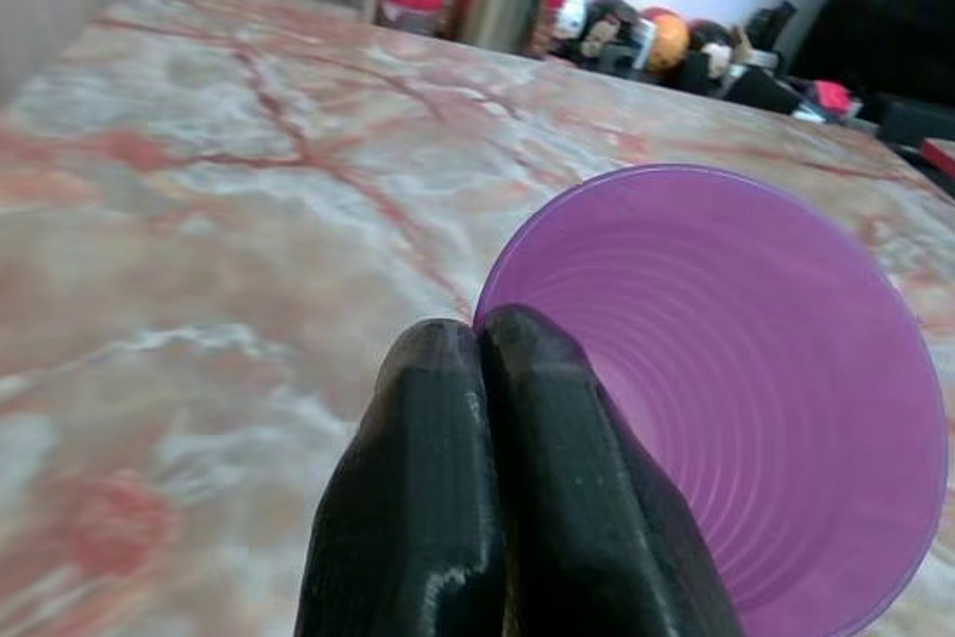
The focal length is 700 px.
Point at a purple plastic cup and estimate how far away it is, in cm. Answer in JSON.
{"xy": [761, 357], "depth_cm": 14.2}
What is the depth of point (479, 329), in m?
0.100
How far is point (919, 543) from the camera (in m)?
0.109
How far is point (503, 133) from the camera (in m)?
0.606
